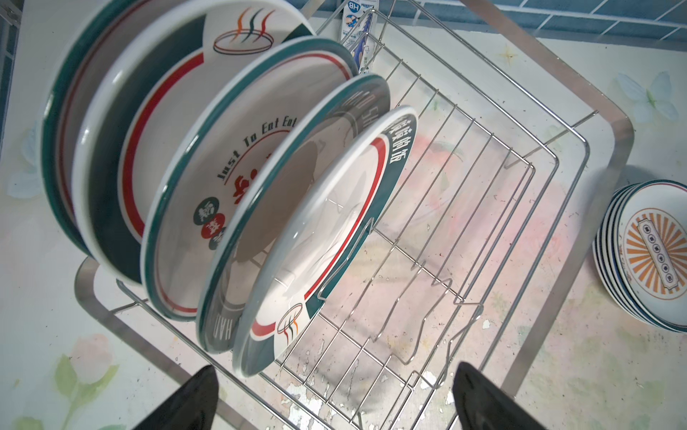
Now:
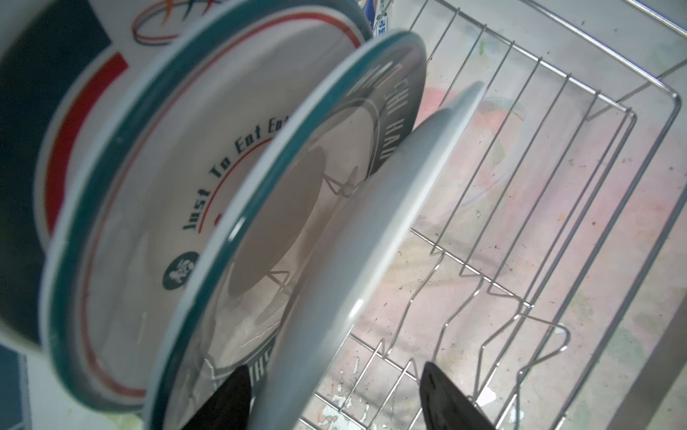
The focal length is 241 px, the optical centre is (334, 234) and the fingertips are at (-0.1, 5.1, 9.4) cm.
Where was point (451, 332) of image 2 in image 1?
[403, 322]
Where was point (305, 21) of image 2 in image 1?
[321, 60]
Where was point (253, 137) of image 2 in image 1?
[273, 125]
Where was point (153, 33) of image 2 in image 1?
[223, 46]
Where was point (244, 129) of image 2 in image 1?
[270, 118]
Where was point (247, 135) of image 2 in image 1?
[270, 123]
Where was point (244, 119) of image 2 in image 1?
[273, 112]
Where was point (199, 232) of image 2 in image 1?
[225, 183]
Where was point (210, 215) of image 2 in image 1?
[234, 173]
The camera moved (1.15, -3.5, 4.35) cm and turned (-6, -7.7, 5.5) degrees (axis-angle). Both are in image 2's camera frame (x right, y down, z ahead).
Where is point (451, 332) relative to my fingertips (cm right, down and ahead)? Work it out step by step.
In image 1: (403, 322)
Lens distortion: small
Without the rotation = (403, 322) rotated by (6, 7.7, -5.5) degrees = (444, 289)
Parallax in y = 289 - 332 = -43 px
Pixels from centre = 289 - 234 = 55 px
Depth = (focal length · move down - pixels from centre · move ahead) / parallax = (241 · (-3.5) - 55 · 4.35) / (-43) = (-843.5 - 239.25) / (-43) = -1082.75 / (-43) = 25.2 cm
Right of the camera ≈ 12.2 cm
Down from the camera ≈ 9.5 cm
From the fingertips = (right, down, depth) - fingertips = (12.2, 9.5, 25.2) - (-0.1, 5.1, 9.4) = (12.3, 4.4, 15.8) cm
Would the fingertips close on that exact spot? no
